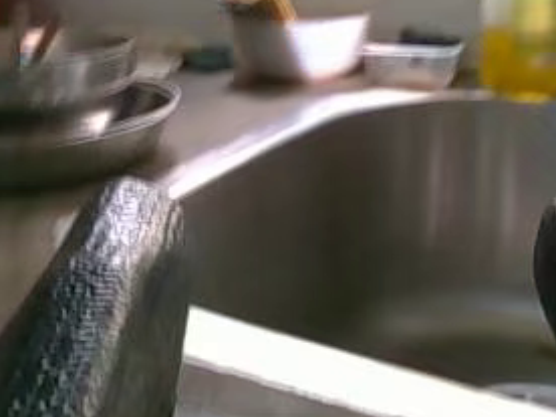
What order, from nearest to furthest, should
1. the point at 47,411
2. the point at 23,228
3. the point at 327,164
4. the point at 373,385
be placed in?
the point at 47,411
the point at 373,385
the point at 23,228
the point at 327,164

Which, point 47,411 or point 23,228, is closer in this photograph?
point 47,411

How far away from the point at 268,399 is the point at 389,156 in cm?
42.2

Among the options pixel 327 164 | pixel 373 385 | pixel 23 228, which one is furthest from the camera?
pixel 327 164

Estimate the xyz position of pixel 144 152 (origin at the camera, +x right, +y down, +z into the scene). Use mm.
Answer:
(-78, -34, 478)

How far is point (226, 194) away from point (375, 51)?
0.266 m

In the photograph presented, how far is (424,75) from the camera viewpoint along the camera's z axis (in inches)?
26.32

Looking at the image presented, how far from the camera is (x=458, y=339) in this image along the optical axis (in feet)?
2.170

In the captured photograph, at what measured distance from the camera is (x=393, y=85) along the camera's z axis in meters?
0.680

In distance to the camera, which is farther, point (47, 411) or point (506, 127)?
point (506, 127)

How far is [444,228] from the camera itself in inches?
26.26

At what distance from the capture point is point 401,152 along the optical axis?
642 millimetres

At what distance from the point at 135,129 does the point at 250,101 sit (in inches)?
7.85

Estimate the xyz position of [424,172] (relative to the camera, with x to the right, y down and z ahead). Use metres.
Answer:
(0.117, -0.030, 0.653)

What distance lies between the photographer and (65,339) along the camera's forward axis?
0.220 feet

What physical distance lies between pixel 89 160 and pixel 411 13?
40.6cm

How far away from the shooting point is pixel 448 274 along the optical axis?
2.215 ft

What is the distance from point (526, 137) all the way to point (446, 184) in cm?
7.5

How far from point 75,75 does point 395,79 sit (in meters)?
0.316

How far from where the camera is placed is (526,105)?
2.121ft

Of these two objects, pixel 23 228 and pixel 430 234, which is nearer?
pixel 23 228

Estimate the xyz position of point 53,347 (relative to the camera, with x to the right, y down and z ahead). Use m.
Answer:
(-0.018, 0.011, 0.066)

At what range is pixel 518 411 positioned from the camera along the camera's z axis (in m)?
0.229
